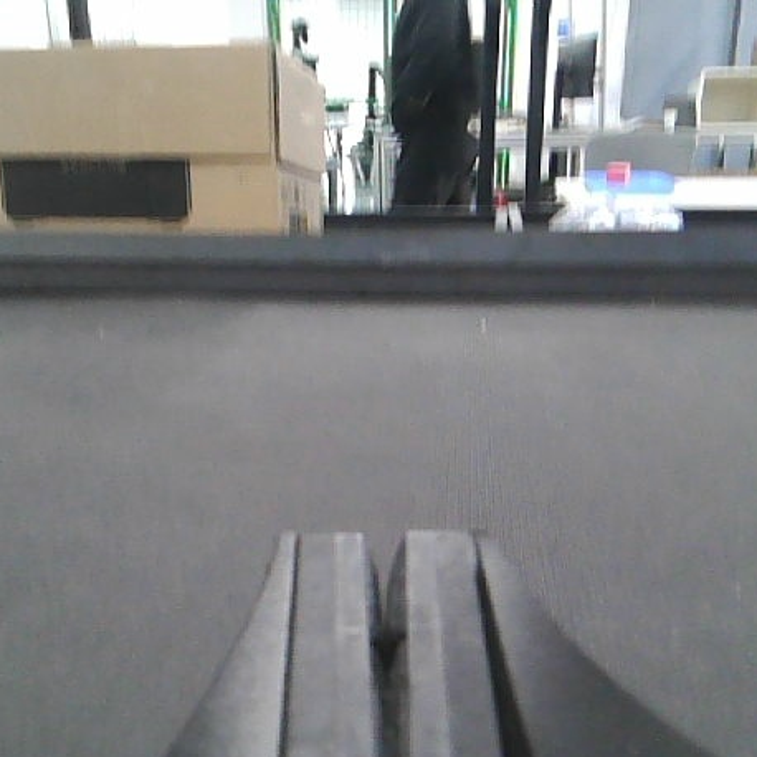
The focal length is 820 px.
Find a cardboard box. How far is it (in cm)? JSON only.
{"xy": [164, 139], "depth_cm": 97.5}
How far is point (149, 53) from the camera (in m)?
0.950
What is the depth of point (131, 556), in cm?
45.0
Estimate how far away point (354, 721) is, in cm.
8.0
